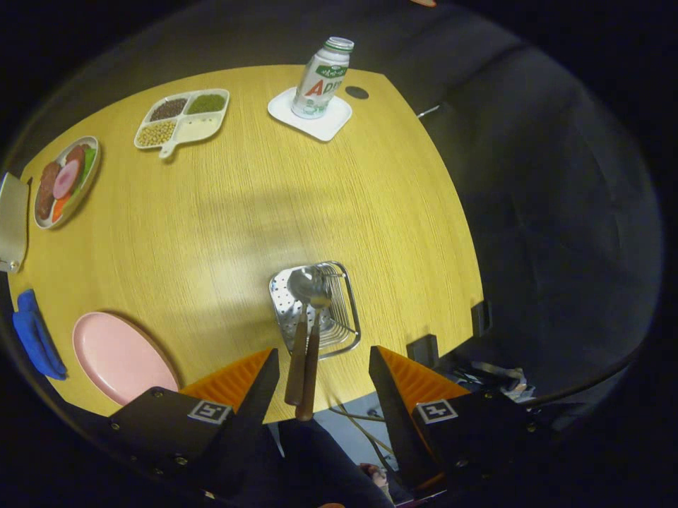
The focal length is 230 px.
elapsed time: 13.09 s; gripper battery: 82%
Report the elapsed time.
The elapsed time is 13.09 s.
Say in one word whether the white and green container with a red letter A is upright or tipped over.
Upright
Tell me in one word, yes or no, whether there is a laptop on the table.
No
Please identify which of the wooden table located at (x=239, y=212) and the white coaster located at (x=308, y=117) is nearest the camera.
wooden table
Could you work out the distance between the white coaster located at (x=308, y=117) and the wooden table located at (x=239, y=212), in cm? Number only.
24.4
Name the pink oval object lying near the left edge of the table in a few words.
A pink plate or tray
